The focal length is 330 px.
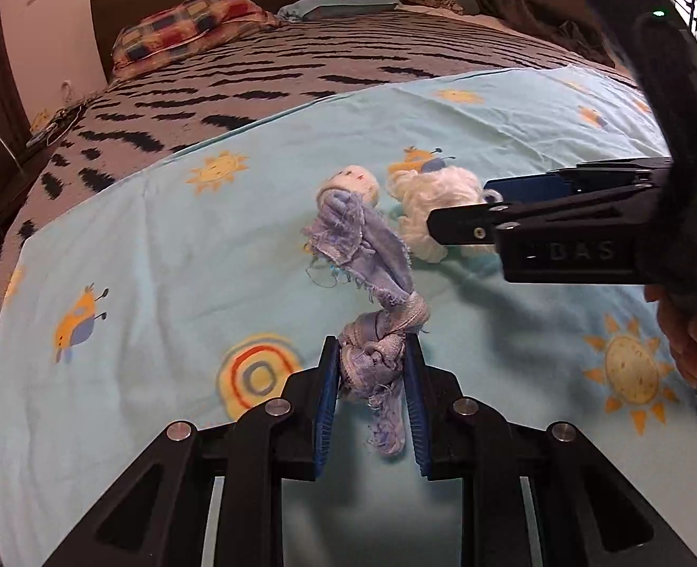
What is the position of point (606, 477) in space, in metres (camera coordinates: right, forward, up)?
(0.054, 0.044, -0.044)

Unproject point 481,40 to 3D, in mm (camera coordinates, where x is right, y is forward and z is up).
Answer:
(341, 631, 639)

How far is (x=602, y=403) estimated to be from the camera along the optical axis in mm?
112

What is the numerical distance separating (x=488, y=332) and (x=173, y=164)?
0.329 metres

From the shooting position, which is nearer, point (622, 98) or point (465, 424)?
point (465, 424)

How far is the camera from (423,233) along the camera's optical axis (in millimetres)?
169

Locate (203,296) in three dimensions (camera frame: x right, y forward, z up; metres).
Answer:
(-0.085, 0.179, -0.008)

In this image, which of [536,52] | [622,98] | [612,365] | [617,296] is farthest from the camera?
[536,52]

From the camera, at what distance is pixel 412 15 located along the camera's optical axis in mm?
988

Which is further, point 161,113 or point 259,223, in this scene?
point 161,113

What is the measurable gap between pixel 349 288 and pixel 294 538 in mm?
124

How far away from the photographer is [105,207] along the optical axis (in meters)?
0.263

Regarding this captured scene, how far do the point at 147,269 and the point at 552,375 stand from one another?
25.3 cm

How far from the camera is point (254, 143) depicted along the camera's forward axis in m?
0.294

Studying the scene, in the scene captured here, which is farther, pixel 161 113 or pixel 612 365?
pixel 161 113

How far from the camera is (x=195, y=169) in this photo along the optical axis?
279 mm

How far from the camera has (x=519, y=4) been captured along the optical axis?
0.765 metres

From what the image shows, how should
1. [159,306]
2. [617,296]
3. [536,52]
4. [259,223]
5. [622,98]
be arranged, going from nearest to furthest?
1. [617,296]
2. [159,306]
3. [259,223]
4. [622,98]
5. [536,52]

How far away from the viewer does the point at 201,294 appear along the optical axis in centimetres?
18.0

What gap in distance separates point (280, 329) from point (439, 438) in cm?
10.8

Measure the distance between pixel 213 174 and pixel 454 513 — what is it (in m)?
0.299

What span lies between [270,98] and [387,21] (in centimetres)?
86.2

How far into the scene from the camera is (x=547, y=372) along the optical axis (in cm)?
12.8
